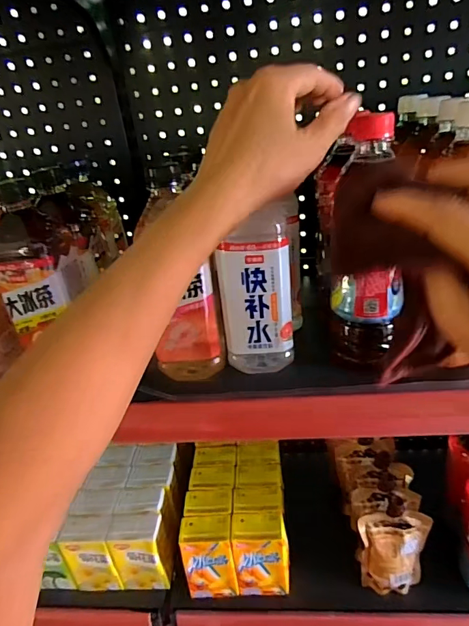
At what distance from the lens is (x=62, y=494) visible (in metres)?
0.226

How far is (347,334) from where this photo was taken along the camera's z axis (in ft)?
1.325

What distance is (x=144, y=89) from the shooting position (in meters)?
0.544

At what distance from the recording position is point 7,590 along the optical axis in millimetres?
195

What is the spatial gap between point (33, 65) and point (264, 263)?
42.3cm

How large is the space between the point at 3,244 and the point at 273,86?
264 millimetres

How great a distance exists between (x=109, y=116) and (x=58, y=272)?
284 mm

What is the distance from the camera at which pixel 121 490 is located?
2.013 ft

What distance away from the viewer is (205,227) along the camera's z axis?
0.247m

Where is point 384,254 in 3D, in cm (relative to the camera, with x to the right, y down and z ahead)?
(8.9, -3.5, 25.3)

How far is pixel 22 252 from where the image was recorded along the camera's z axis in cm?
37.2

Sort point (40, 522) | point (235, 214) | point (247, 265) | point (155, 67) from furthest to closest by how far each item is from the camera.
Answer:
point (155, 67)
point (247, 265)
point (235, 214)
point (40, 522)

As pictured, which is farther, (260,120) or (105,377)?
(260,120)

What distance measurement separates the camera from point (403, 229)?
0.242m

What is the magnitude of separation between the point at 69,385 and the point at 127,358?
0.115ft

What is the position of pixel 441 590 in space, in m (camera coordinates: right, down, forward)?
(0.284, 0.382, 0.582)

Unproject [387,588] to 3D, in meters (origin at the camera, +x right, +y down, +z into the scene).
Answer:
(0.196, 0.353, 0.543)

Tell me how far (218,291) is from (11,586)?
257 mm

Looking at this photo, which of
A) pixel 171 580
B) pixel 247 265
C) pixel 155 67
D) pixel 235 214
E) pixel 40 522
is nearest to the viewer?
pixel 40 522

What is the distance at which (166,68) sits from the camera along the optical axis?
53.0 cm

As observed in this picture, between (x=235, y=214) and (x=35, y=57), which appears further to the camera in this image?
(x=35, y=57)

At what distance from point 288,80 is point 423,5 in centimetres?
34.7

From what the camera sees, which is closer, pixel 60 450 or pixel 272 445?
pixel 60 450
